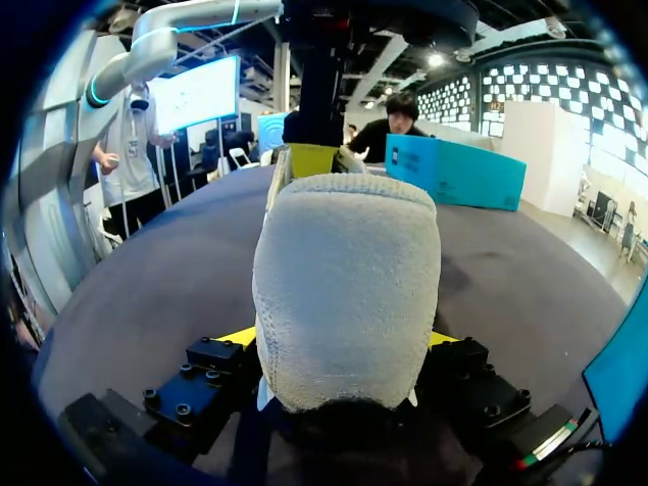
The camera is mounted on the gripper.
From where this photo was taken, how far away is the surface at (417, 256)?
Maybe 0.06 meters.
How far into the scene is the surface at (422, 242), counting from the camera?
Roughly 0.06 meters.
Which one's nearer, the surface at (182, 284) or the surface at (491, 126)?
The surface at (182, 284), it seems.
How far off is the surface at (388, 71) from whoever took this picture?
Depth: 5.29 meters.
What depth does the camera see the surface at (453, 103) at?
Roughly 4.73 meters from the viewpoint.
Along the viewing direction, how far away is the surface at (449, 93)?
It's roughly 4.71 meters from the lens.
